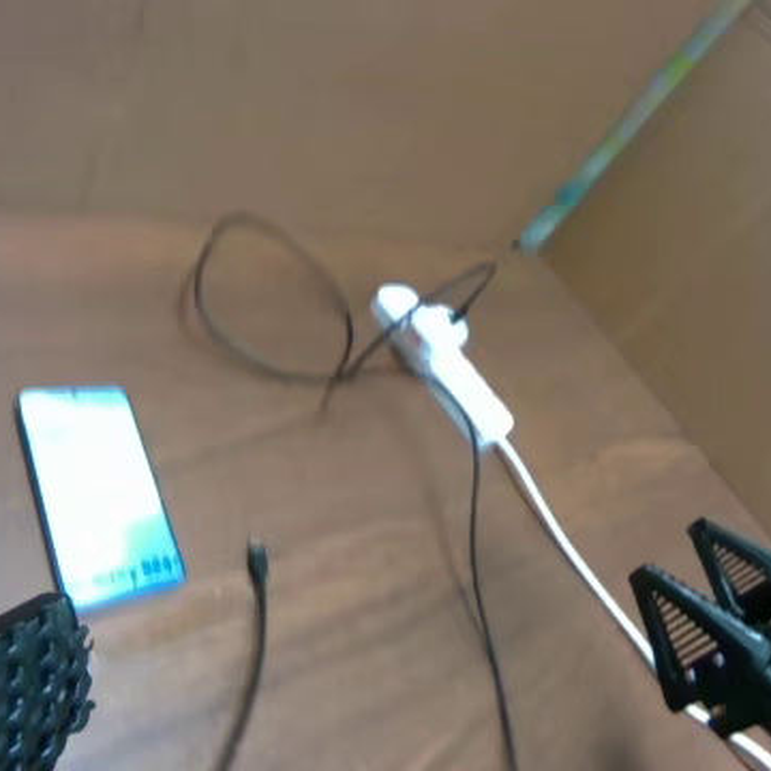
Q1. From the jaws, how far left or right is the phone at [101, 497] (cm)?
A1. 20.7 left

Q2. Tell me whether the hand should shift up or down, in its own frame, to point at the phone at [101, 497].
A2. down

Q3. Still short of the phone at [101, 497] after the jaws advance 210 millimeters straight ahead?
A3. Yes.

